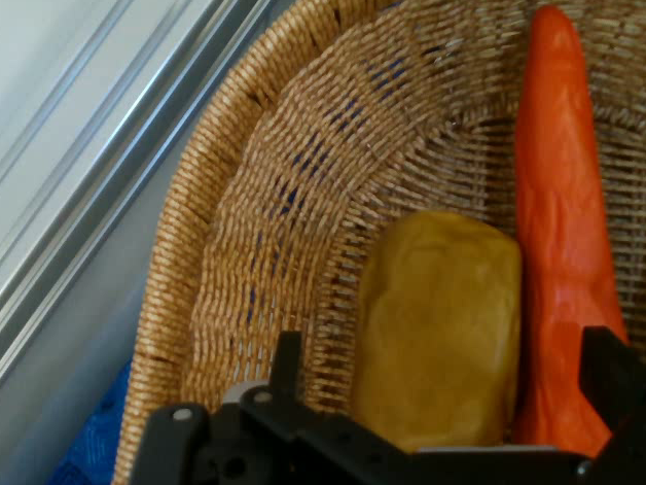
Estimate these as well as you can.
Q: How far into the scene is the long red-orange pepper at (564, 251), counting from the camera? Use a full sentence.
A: In camera coordinates, the long red-orange pepper at (564, 251) has a depth of 0.208m.
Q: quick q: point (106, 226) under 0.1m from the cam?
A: No.
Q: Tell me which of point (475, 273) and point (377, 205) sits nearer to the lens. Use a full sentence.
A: In the comparison between point (475, 273) and point (377, 205), the closer to the camera is point (475, 273).
